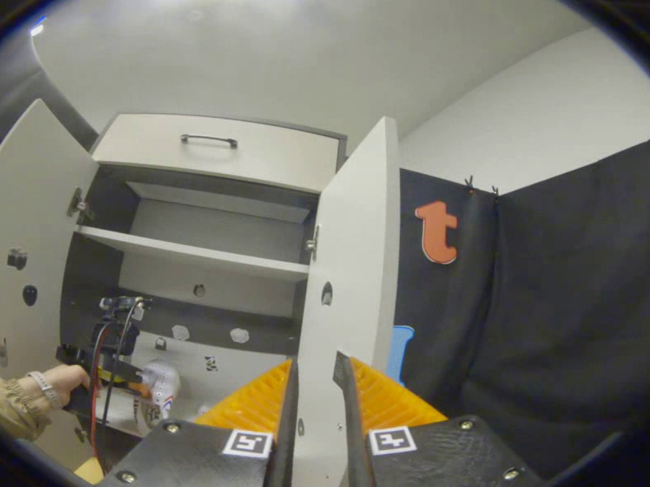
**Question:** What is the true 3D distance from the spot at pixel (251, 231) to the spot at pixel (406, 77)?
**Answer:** 174.7 centimetres

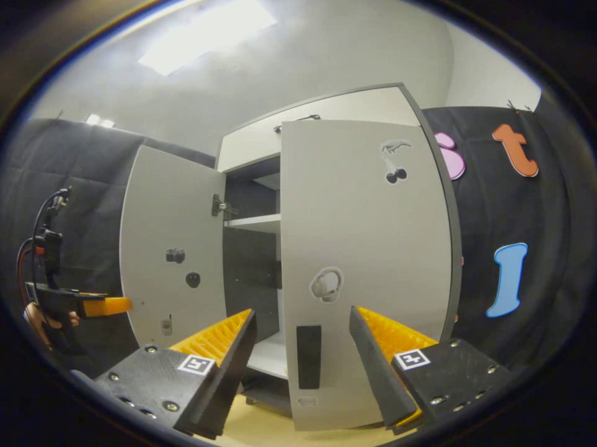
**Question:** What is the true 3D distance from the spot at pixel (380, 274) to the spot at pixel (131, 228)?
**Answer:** 43.6 centimetres

